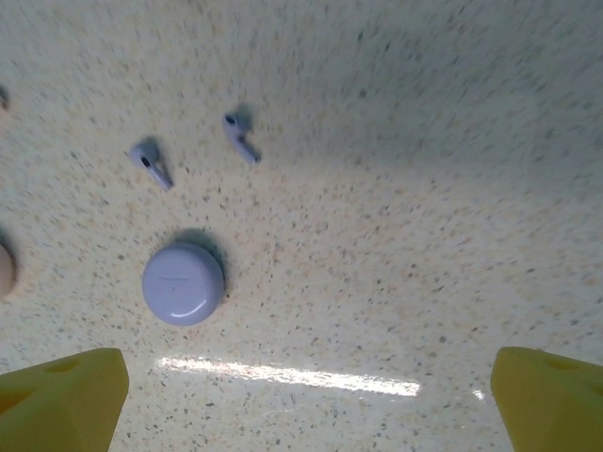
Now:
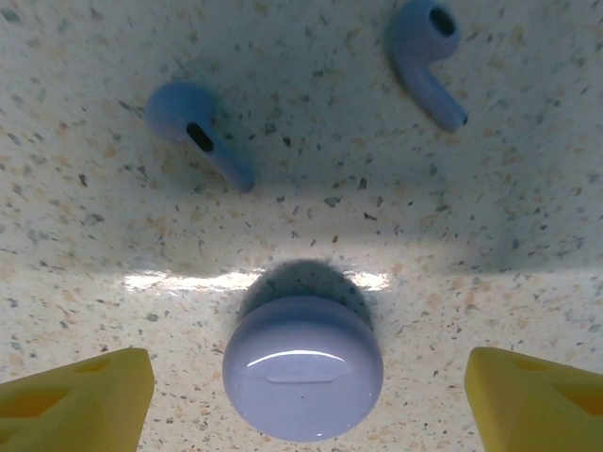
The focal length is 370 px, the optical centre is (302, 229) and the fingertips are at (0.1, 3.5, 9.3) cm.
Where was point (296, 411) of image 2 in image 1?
[171, 298]
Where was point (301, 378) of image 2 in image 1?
[174, 276]
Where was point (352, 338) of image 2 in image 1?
[202, 261]
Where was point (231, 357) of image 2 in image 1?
[146, 267]
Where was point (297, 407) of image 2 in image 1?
[172, 295]
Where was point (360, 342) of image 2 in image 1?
[207, 265]
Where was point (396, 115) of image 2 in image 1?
[232, 159]
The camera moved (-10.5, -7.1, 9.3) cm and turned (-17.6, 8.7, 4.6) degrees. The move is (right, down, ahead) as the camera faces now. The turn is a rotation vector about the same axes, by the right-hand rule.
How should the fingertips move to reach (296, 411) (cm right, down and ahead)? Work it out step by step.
Match in image 1: (171, 298)
Lens distortion: small
With the camera's turn undone = (171, 298) rotated by (17.6, -8.7, -4.6) degrees = (108, 197)
Parallax in y = 197 - 411 = -214 px
Pixels from centre = 197 - 229 = -32 px
Depth = (focal length × move down - pixels from centre × move ahead) / parallax = (370 × (-7.1) - (-32) × 9.3) / (-214) = (-2627 - (-297.6)) / (-214) = -2329.4 / (-214) = 10.9 cm
Right of the camera = (x - centre x) × depth / focal length = (296 - 302) × 10.9 / 370 = -0.2 cm
Down from the camera = (y - centre y) × depth / focal length = (411 - 229) × 10.9 / 370 = 5.4 cm
From the fingertips = (right, down, depth) - fingertips = (-0.2, 5.4, 10.9) - (0.1, 3.5, 9.3) = (-0.3, 1.9, 1.6) cm
Between the fingers? no
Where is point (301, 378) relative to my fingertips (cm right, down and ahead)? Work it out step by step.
Match in image 1: (174, 276)
Lens distortion: small
With the camera's turn undone = (174, 276) rotated by (17.6, -8.7, -4.6) degrees = (106, 174)
Parallax in y = 174 - 378 = -204 px
Pixels from centre = 174 - 229 = -55 px
Depth = (focal length × move down - pixels from centre × move ahead) / parallax = (370 × (-7.1) - (-55) × 9.3) / (-204) = (-2627 - (-511.5)) / (-204) = -2115.5 / (-204) = 10.4 cm
Right of the camera = (x - centre x) × depth / focal length = (301 - 302) × 10.4 / 370 = 0.0 cm
Down from the camera = (y - centre y) × depth / focal length = (378 - 229) × 10.4 / 370 = 4.2 cm
From the fingertips = (right, down, depth) - fingertips = (0.0, 4.2, 10.4) - (0.1, 3.5, 9.3) = (-0.1, 0.7, 1.1) cm
Between the fingers? maybe
